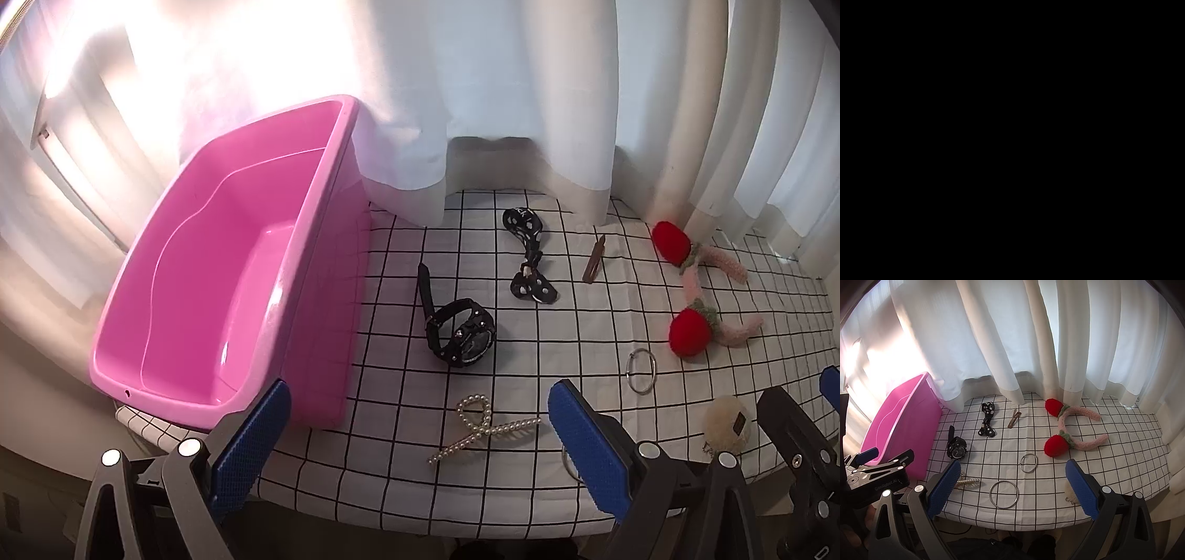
| range the black watch near <956, 448> to the cloth near <1109, 458> (centimeters) | 43.2 |
| range the brown hair clip near <1014, 418> to the cream fluffy charm near <1070, 492> (centimeters) | 27.1 |
| range the black dotted bow near <987, 422> to the empty pink bin near <898, 428> (centimeters) | 27.1 |
